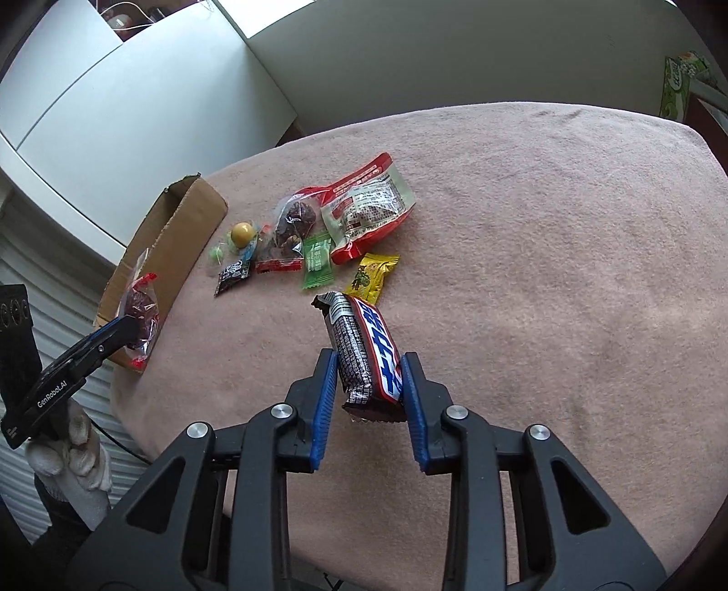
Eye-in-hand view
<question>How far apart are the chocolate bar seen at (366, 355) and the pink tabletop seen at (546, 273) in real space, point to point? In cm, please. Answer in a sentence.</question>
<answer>The distance from the chocolate bar seen at (366, 355) to the pink tabletop seen at (546, 273) is 11.4 cm.</answer>
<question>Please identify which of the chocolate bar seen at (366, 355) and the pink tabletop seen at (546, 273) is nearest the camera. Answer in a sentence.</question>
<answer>From the camera's viewpoint, the closer of the chocolate bar seen at (366, 355) and the pink tabletop seen at (546, 273) is the chocolate bar.</answer>
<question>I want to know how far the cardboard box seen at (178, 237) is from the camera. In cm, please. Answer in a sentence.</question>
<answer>Relative to the camera, the cardboard box seen at (178, 237) sits at a depth of 27.2 cm.</answer>
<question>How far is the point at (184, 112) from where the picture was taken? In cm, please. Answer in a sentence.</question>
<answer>The distance from the camera to the point at (184, 112) is 42.8 cm.</answer>
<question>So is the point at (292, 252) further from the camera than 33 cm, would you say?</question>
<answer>no</answer>
